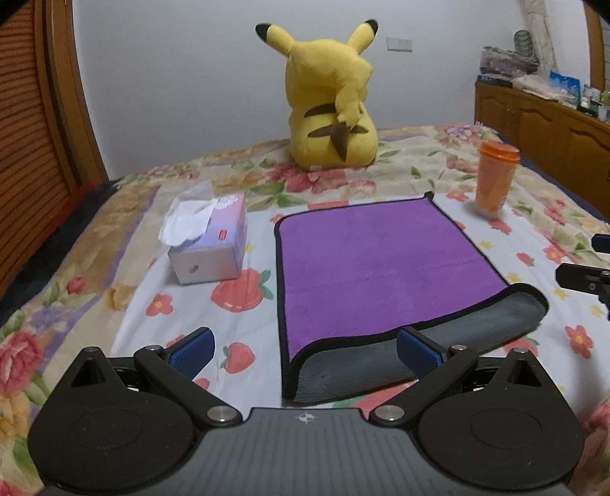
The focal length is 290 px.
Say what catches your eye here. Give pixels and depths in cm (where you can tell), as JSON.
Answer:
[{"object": "tissue box", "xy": [209, 240], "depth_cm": 34.6}, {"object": "wooden cabinet", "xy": [541, 118]}, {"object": "yellow plush toy", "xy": [331, 102], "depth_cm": 61.7}, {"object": "purple towel", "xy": [381, 260], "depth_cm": 37.3}, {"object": "grey underside", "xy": [373, 364], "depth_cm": 23.5}, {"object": "orange lidded cup", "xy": [495, 176], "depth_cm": 39.4}]

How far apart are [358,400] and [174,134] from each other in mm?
1773

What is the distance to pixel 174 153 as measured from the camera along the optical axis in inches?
60.93

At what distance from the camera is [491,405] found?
54 mm

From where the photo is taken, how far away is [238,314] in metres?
0.319

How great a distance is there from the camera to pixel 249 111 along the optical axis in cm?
147.2

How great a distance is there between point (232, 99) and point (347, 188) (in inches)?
48.99

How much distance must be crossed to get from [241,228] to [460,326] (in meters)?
0.320

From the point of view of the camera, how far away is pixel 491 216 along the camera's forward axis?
44.1 centimetres

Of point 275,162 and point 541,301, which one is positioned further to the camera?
point 275,162

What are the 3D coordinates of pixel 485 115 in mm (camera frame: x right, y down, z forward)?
(1213, -1018, 1467)

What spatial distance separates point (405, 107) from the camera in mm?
1563

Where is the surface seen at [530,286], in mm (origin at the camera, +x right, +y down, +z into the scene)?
(259, 26, 255)

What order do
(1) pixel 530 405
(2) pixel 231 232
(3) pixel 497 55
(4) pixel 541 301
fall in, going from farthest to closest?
(3) pixel 497 55 > (2) pixel 231 232 > (4) pixel 541 301 > (1) pixel 530 405

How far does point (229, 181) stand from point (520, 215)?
0.712 meters

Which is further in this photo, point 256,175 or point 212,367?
point 256,175

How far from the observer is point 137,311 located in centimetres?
32.4

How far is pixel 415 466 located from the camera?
41 mm
